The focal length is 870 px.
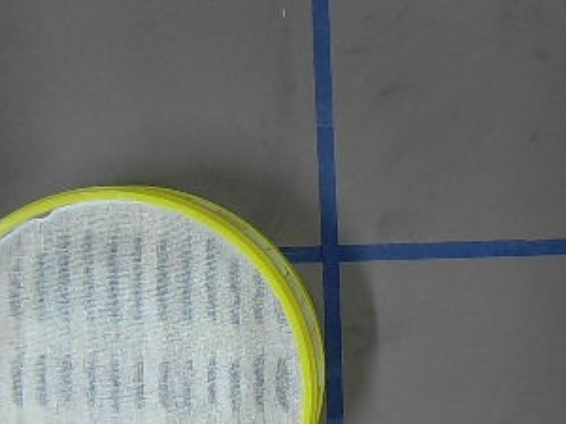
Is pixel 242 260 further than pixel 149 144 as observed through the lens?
No

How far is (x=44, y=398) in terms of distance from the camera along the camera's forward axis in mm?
525

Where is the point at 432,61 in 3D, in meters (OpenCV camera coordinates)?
(0.089, -0.090, 0.515)

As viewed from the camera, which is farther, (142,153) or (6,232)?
(142,153)

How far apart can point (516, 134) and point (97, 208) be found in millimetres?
246

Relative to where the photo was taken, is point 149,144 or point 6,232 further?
point 149,144

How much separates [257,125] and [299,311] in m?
0.121

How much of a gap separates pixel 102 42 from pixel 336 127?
146 millimetres

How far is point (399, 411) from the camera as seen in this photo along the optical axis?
524mm

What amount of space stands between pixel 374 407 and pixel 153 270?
15.4 centimetres

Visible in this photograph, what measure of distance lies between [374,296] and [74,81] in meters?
0.218

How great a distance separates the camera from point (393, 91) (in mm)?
519

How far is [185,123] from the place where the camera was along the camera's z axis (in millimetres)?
536

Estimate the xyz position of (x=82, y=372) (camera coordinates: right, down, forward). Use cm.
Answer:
(-11.5, 9.3, 52.3)

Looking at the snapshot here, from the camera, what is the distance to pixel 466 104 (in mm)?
513

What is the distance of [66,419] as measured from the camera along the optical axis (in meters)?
0.524

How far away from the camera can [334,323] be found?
1.730 feet

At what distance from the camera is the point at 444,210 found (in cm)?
51.7

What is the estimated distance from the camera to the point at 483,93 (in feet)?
1.678

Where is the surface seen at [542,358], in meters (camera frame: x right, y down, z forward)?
(0.157, 0.089, 0.512)

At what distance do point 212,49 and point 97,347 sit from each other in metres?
0.186
